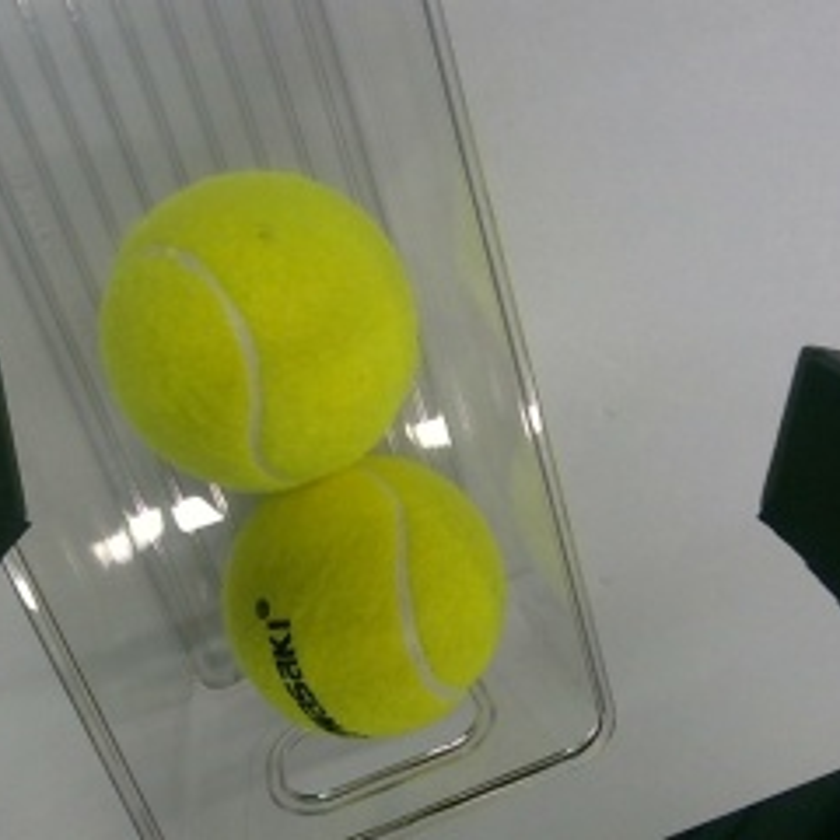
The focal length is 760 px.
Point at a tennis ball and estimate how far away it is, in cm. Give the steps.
Location: (260, 313)
Opposite edges: (260, 173), (260, 488)
Span in the image = 488 - 173 = 315 px
True span ≈ 6.1 cm
Depth = focal length * true span / span in the image = 760 * 6.1 / 315 = 14.7 cm
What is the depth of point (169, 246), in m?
0.14
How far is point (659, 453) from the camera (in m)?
0.23
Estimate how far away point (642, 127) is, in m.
0.20
